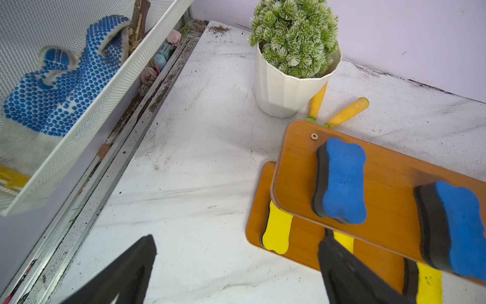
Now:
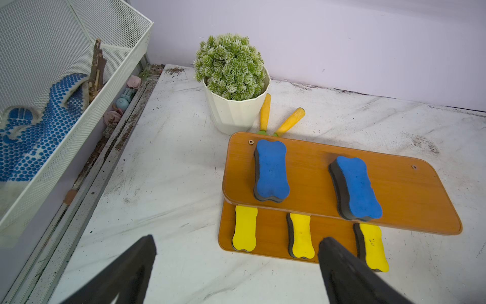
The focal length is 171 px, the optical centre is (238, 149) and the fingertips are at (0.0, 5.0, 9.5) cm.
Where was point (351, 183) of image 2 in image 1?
[454, 224]
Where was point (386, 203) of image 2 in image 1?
out of view
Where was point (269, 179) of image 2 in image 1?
[340, 194]
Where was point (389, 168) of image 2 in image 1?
out of view
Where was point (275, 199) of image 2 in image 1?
[341, 220]
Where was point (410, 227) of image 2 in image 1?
out of view
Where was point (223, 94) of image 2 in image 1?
[280, 67]
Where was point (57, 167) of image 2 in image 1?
[90, 125]
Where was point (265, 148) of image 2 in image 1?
[337, 150]
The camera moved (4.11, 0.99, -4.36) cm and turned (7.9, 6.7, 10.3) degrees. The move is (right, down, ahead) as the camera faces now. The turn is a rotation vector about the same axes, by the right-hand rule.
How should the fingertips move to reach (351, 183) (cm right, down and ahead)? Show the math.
Same point in image 1: (454, 224)
Lens distortion: small
Corrected for the turn = (454, 224) rotated by (-7.9, -6.7, -10.3) degrees = (428, 205)
Disparity in x = 428 - 351 = 77 px
Pixels from centre = 428 - 238 = 190 px
Depth = (focal length * move right - pixels from centre * move ahead) / disparity = (171 * 4.11 - 190 * (-4.36)) / 77 = (702.81 - (-828.4)) / 77 = 1531.21 / 77 = 19.9 cm
Right of the camera ≈ 13.1 cm
Down from the camera ≈ 3.7 cm
Offset = (right, down, depth) - fingertips = (13.1, 3.7, 19.9) - (0.0, 5.0, 9.5) = (13.1, -1.3, 10.4) cm
Would the fingertips close on that exact spot? no
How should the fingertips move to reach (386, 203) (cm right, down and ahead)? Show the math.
Same point in image 1: out of view, so can't triangulate
Depth ≈ 21.3 cm
Right of the camera ≈ 18.5 cm
Down from the camera ≈ 6.3 cm
Offset = (right, down, depth) - fingertips = (18.5, 6.3, 21.3) - (0.0, 5.0, 9.5) = (18.5, 1.3, 11.8) cm
Would the fingertips close on that exact spot? no
